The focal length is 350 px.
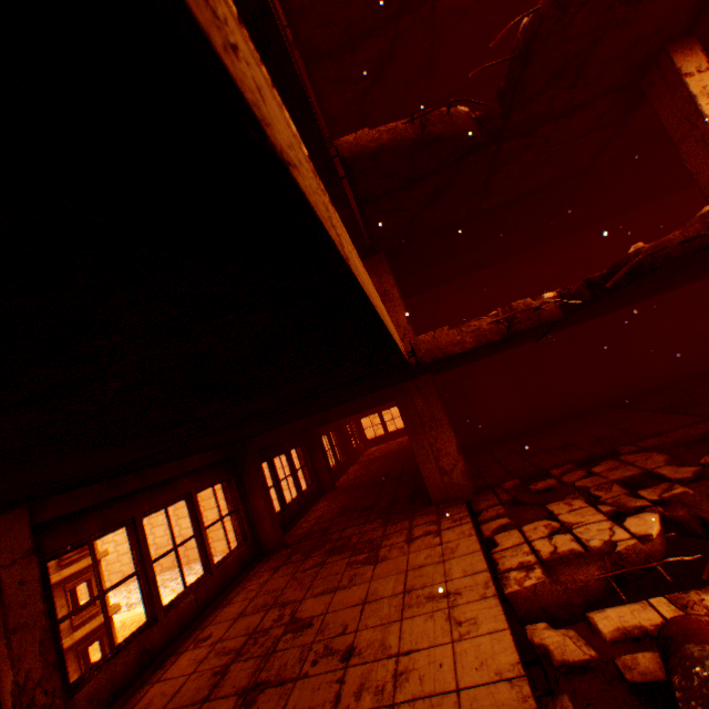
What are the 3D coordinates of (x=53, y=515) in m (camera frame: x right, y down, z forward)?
(-3.68, 1.97, 4.33)

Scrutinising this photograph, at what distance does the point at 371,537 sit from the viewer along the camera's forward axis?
6.89m

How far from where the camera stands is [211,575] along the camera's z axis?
656cm

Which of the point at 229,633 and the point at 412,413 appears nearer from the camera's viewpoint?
the point at 229,633

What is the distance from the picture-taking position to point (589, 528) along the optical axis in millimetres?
4641

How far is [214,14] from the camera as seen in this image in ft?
1.06

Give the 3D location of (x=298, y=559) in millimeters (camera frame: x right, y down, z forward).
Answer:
(-1120, 4114, 7098)

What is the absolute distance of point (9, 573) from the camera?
12.1 feet

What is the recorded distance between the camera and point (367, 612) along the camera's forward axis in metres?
4.42

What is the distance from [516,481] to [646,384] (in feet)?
24.5

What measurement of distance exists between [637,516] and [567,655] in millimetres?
2525

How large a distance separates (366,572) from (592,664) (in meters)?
3.30

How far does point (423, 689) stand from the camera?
298cm

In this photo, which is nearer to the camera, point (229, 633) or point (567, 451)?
point (229, 633)

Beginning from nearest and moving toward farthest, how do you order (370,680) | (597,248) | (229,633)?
(370,680) → (229,633) → (597,248)

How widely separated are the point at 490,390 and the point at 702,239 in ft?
31.2

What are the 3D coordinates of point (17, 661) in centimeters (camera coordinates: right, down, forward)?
(-333, 303, 350)

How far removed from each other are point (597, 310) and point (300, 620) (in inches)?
310

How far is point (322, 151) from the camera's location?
4594 mm

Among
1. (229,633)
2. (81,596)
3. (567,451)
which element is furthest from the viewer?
(81,596)

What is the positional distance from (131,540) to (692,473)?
838 centimetres

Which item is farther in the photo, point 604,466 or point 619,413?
point 619,413

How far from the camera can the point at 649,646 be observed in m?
2.82
